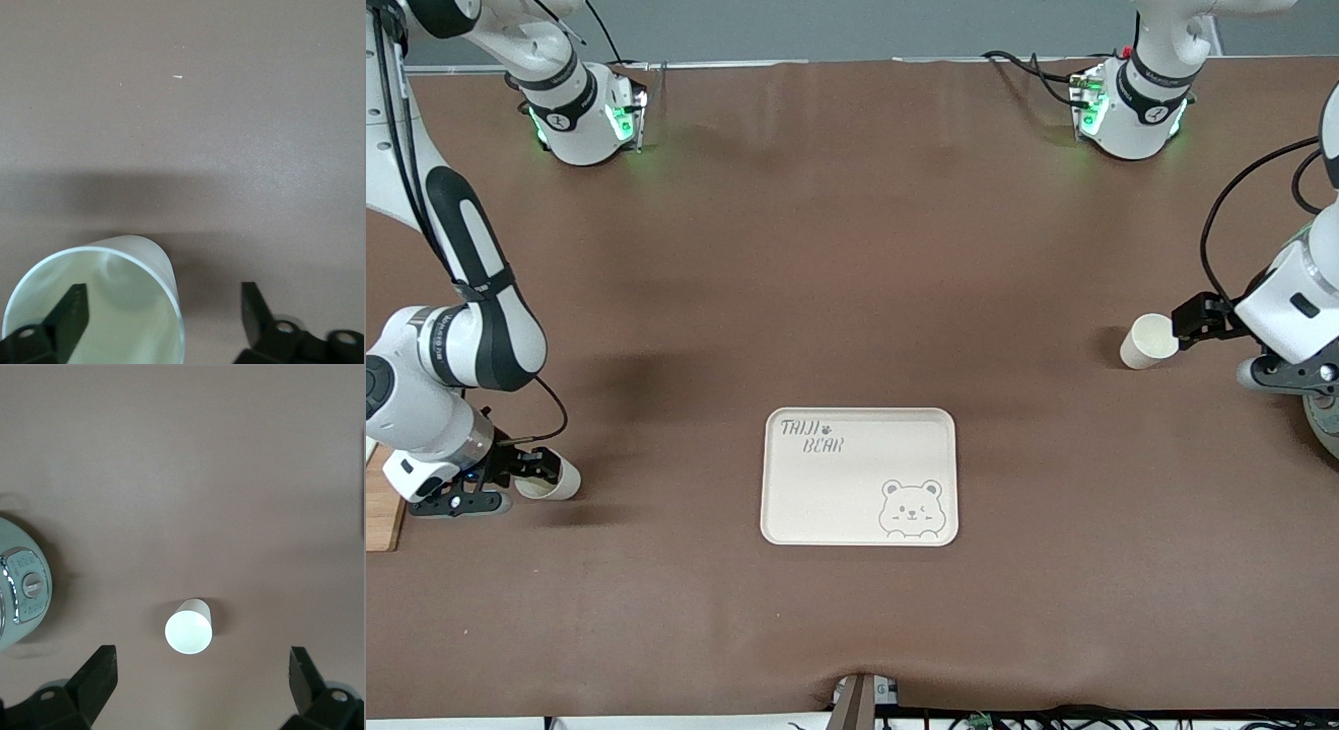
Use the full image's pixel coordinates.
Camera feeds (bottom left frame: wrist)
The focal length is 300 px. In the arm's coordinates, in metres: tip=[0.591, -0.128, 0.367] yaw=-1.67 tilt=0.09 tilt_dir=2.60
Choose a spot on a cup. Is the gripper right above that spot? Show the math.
Cup: at (188, 627)
Spot straight below the gripper: (223, 550)
Offset right in the image ≈ -0.056 m
Offset up in the image ≈ -0.109 m
Image right, in the arm's axes = (cos(yaw), sin(yaw)) = (cos(-1.67), sin(-1.67)) = (-0.099, -0.995)
Image up, in the arm's axes = (-sin(yaw), cos(yaw)) = (0.995, -0.099)
Move = offset right × image right + offset up × image up = -0.056 × (-0.099, -0.995) + (-0.109) × (0.995, -0.099) = (-0.103, 0.067) m
Target = tip + move = (0.591, -0.128) + (-0.103, 0.067) = (0.488, -0.061) m
Length of the move = √((-0.103)² + 0.067²) = 0.123 m
Lined up (within 0.02 m)? 0.123 ≥ 0.02, so no
